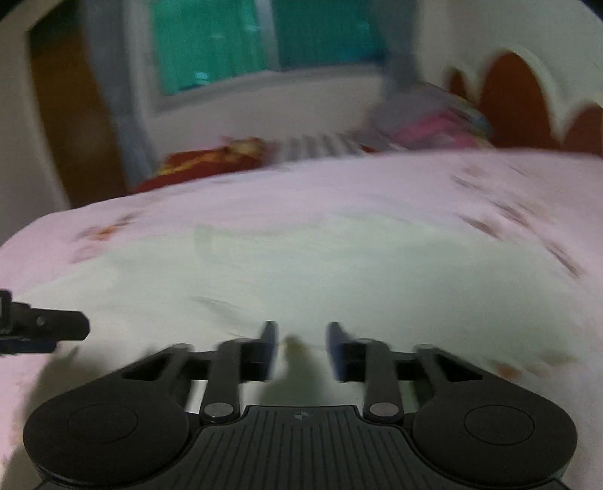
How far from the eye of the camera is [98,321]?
0.206 metres

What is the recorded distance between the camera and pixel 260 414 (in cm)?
5.5

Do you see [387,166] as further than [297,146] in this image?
No

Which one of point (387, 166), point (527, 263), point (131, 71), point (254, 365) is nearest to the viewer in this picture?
point (254, 365)

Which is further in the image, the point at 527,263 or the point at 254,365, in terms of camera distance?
the point at 527,263

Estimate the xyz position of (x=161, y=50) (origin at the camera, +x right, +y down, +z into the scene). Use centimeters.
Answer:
(-92.3, -138.4, 127.4)

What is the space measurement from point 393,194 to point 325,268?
154mm

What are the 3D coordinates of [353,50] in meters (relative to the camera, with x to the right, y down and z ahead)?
(0.323, -1.318, 1.368)

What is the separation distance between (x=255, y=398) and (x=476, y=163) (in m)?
0.451

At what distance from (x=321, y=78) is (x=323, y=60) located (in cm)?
12.9

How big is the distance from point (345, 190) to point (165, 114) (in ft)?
5.746

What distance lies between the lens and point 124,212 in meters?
0.392

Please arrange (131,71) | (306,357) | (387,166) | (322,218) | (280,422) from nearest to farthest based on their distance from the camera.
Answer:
(280,422) < (306,357) < (322,218) < (387,166) < (131,71)

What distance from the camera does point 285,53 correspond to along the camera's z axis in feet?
4.532

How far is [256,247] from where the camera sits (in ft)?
0.857

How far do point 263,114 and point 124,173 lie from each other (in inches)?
39.69

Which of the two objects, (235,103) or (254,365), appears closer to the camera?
(254,365)

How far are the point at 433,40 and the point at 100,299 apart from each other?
2.014 meters

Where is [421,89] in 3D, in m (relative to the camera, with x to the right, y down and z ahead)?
(0.652, -0.934, 1.213)

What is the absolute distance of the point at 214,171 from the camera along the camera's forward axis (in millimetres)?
1072

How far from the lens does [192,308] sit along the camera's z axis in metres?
0.207

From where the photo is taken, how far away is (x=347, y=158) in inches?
16.74

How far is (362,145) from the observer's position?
134.3 centimetres
